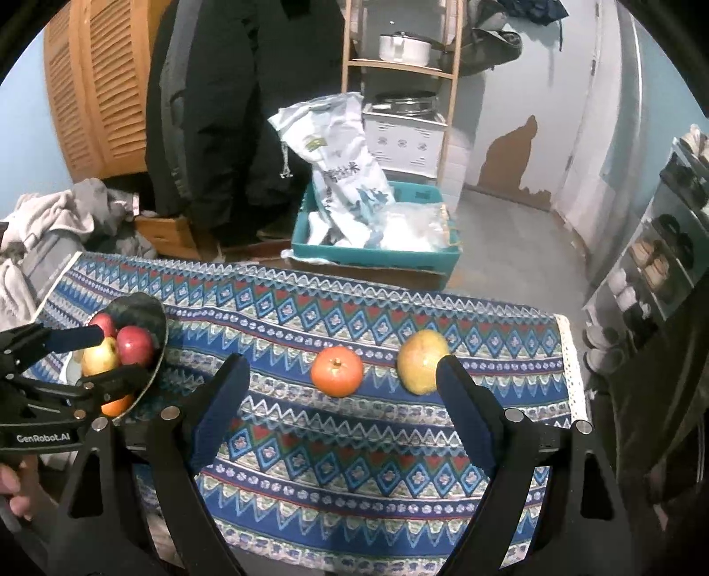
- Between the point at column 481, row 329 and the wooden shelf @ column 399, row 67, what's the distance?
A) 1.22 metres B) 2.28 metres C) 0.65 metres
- C)
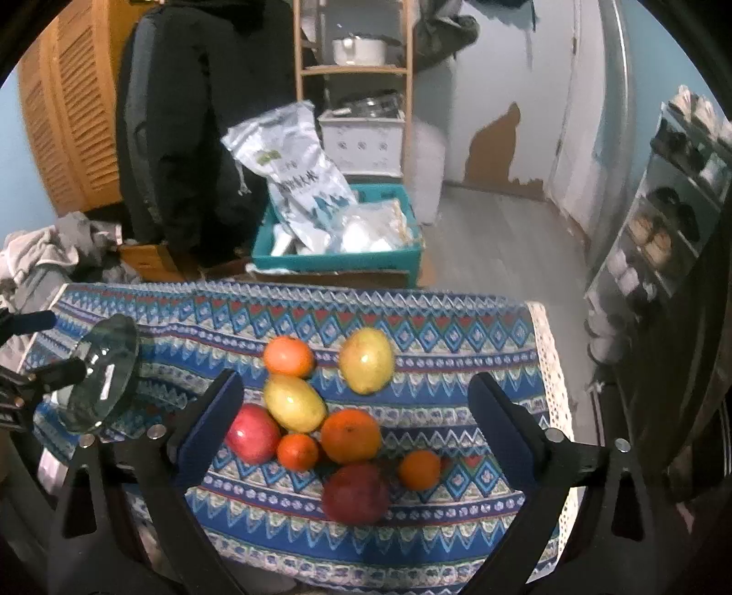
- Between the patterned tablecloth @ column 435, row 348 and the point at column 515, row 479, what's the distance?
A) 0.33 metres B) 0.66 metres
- A)
